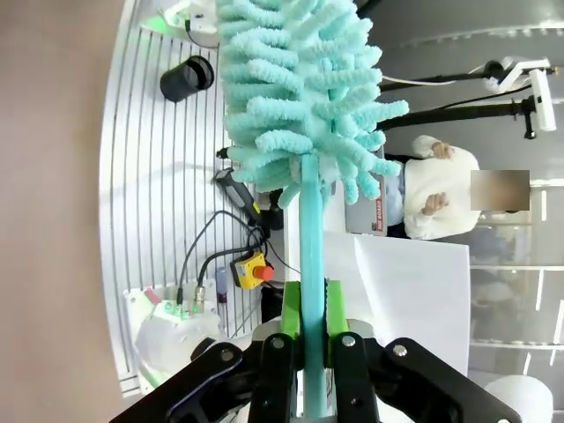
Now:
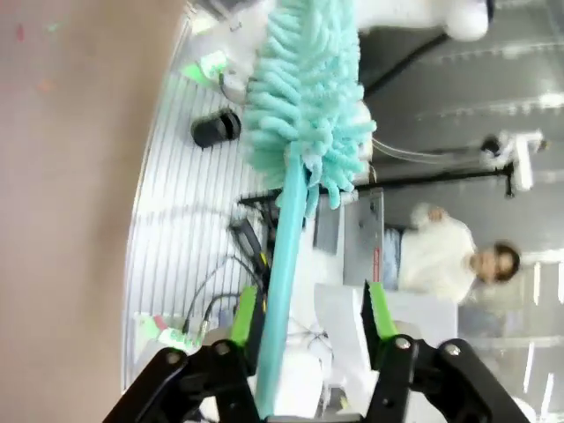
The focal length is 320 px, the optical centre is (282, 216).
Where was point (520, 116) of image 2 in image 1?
[521, 39]
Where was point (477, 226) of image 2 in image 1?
[481, 154]
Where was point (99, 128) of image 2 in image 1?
[47, 109]
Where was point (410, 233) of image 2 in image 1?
[413, 164]
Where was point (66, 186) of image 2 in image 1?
[21, 181]
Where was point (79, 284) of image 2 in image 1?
[54, 280]
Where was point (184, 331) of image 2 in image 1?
[179, 301]
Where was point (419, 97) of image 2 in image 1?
[413, 22]
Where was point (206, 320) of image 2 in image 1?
[201, 284]
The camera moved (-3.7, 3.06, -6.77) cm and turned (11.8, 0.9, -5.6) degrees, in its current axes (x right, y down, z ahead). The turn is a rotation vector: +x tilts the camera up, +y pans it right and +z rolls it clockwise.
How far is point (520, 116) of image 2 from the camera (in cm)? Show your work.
Same point in image 1: (521, 39)
Lens distortion: too large to triangulate
Depth ~ 206.2 cm
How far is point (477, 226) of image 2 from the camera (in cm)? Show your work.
Same point in image 1: (481, 154)
Lens distortion: too large to triangulate
Depth ~ 226.9 cm
